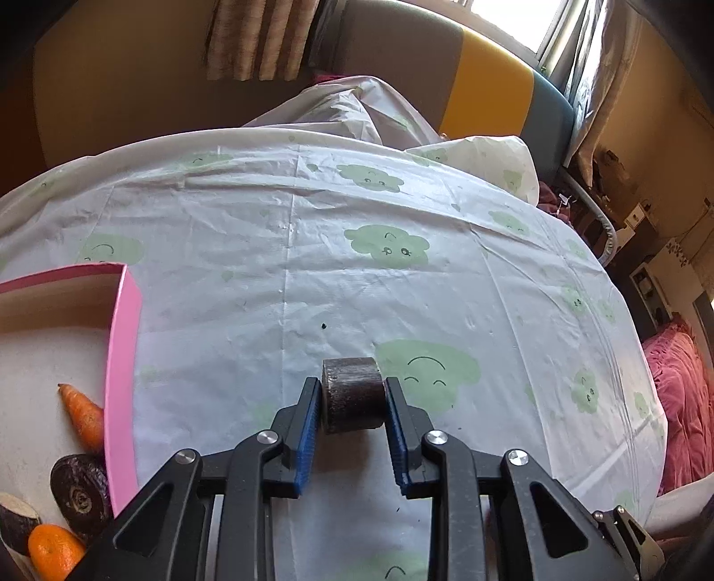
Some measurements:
### I'm trying to tell which is farther from the camera, the point at [550, 352] or the point at [396, 145].
a. the point at [550, 352] b. the point at [396, 145]
b

### Say the depth of the point at [190, 383].
a. 5.7 cm b. 11.4 cm
b

### Using depth, how far is the point at [190, 383] from the point at [551, 286]?
a. 55.9 cm b. 160.4 cm c. 33.0 cm d. 94.7 cm
c

### The point at [376, 412] is how far from the camera?
a. 15.7 cm b. 23.7 cm c. 6.9 cm d. 10.4 cm
d

### From this vantage point, how far off is the point at [204, 111]?
a. 41.0 cm b. 25.0 cm c. 67.3 cm
c

### Depth reading at the point at [551, 286]?
a. 24.2 cm b. 14.3 cm
a

